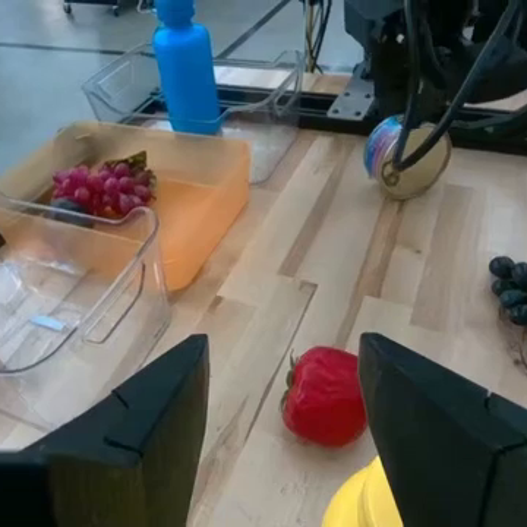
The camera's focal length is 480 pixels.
**To point directly at the red fruit located at [322, 401], which way does the arm need to shift in the wrist camera view, upward or downward?**
Down

**Along the approach axis only, how far from the fingertips to the red fruit located at [322, 401]?**
16.2cm

**Identify whether the red fruit located at [322, 401] is left or right of the gripper in the image.**
Right

**In which lateral direction, left or right, does the tuna can sit relative to the gripper?**
Right

**How far must you still advance to be level with the tuna can?**
41.8cm

